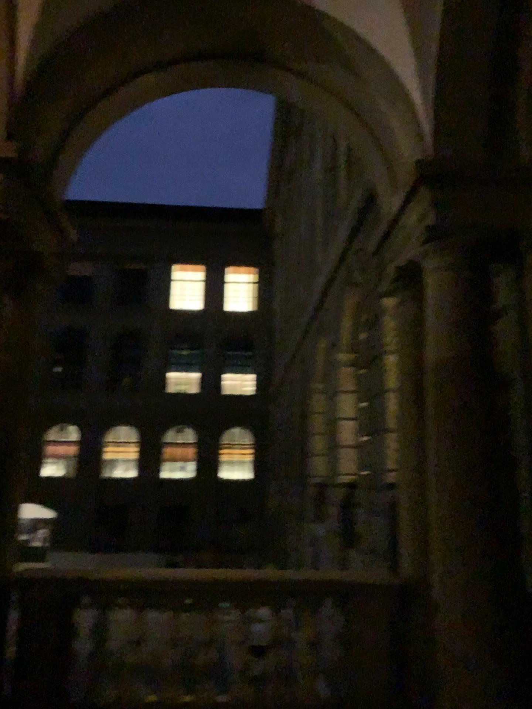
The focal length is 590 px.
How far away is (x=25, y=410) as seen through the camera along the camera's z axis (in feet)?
13.7

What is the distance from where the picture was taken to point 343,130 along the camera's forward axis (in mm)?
4883

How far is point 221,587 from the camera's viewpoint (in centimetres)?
381

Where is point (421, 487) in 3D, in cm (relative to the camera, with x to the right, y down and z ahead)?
(99, 89, 377)

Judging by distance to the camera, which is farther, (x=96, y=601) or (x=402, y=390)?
(x=402, y=390)

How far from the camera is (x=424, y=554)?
3766 mm

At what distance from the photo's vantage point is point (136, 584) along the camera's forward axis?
12.4 ft

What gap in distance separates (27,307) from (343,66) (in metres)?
2.83

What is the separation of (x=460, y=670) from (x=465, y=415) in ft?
4.41

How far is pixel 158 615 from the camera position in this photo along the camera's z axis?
12.5ft

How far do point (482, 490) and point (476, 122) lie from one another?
90.2 inches

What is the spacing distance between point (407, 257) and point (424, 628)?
2379mm

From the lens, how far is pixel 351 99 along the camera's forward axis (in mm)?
4484

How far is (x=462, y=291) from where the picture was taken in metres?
3.65

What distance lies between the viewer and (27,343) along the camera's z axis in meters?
4.23

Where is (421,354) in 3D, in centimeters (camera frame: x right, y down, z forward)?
(96, 5, 363)

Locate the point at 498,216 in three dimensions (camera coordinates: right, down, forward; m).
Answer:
(1.48, -0.83, 3.75)

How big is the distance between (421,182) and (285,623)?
300 cm

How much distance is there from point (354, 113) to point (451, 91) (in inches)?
38.6
